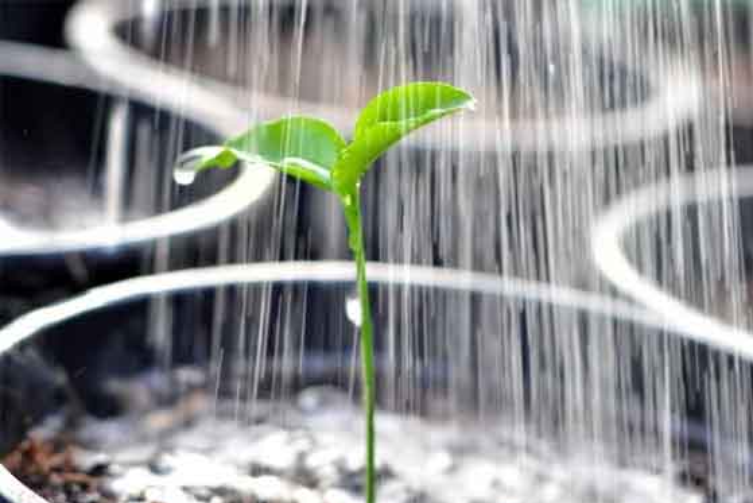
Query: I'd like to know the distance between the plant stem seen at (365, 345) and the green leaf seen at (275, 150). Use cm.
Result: 3.7 centimeters
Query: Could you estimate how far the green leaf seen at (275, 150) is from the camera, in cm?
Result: 35.2 centimeters
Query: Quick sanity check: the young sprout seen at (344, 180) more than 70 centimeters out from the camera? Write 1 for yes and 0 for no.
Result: 0
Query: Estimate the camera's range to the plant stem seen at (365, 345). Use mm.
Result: 354 millimeters
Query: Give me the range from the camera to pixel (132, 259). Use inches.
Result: 17.6 inches
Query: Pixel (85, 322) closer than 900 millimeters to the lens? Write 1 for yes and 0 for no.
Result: 1
